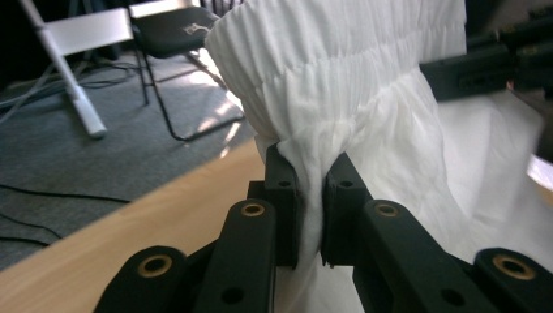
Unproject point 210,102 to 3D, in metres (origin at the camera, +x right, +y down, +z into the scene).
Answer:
(-0.364, -0.300, 1.560)

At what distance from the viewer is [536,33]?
15.3 cm

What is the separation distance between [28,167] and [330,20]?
5.232ft

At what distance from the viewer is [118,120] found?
4.771 ft

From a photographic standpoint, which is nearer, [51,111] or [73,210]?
[73,210]

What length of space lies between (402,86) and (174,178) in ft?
3.806

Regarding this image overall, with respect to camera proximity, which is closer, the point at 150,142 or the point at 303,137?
the point at 303,137

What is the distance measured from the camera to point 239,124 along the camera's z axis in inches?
56.37

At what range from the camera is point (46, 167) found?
1.236 m

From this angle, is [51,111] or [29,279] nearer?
[29,279]

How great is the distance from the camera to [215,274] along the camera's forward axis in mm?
52

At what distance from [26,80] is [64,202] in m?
0.891

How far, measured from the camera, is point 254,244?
0.060 meters

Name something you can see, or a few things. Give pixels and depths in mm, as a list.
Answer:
- gathered waistband (326, 78): 100 mm

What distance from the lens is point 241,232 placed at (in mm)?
64

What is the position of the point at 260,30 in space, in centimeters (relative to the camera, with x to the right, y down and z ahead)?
(-0.5, -4.1, 9.1)

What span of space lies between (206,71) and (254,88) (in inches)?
71.81

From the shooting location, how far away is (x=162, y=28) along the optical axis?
45.07 inches
